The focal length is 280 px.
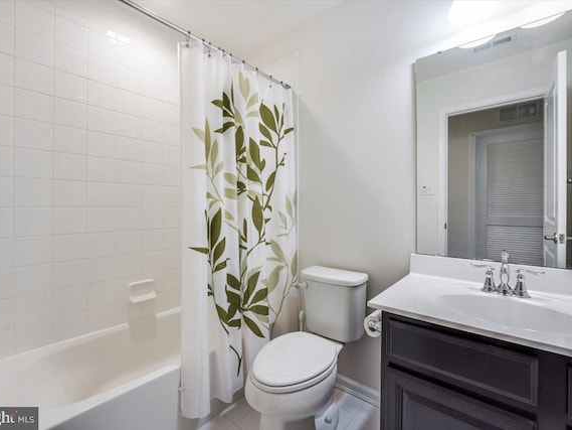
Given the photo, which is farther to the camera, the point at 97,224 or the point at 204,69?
the point at 97,224

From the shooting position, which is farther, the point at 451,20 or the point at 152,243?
the point at 152,243

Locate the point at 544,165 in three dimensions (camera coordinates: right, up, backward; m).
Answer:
(1.11, 0.21, -1.16)

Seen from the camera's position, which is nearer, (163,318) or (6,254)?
(6,254)

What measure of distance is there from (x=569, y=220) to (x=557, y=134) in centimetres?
35

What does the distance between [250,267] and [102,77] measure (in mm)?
1501

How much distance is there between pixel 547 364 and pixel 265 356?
1.04 meters

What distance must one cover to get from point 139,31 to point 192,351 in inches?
81.0

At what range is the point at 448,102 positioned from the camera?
1.39m

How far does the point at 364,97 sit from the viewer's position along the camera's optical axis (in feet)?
5.44

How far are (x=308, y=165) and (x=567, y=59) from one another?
1318 mm

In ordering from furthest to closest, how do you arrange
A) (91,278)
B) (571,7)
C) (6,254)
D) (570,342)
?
(91,278) → (6,254) → (571,7) → (570,342)

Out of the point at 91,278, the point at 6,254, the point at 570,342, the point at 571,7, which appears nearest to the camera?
the point at 570,342

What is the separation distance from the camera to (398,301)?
3.54 ft

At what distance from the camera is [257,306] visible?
64.7 inches

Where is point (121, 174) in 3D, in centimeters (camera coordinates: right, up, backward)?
(-108, 26, -184)

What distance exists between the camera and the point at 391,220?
1.57 m

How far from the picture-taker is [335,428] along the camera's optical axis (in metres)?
1.49

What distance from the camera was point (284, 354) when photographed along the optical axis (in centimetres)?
134

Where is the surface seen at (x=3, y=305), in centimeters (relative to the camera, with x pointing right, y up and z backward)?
(-144, -46, -143)

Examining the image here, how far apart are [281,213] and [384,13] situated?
1.30 metres

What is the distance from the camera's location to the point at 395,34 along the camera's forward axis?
1.53 meters

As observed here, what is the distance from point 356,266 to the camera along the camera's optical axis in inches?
67.3
